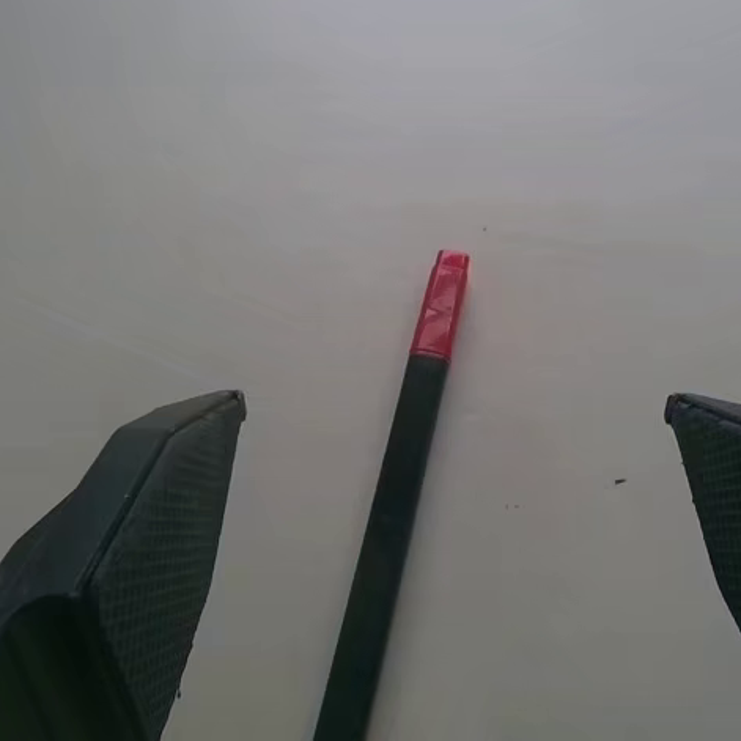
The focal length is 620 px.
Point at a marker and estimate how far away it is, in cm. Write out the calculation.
Position in the image: (397, 507)
Opposite edges: (375, 493), (418, 503)
Span in pixels = √((418 - 375)² + (503 - 493)²) = 44 px
Real span ≈ 1.0 cm
Distance = focal length × real span / span in pixels = 620 × 1.0 / 44 = 14.1 cm
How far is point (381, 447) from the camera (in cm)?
15.6
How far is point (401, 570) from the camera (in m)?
0.142
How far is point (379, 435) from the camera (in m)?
0.158
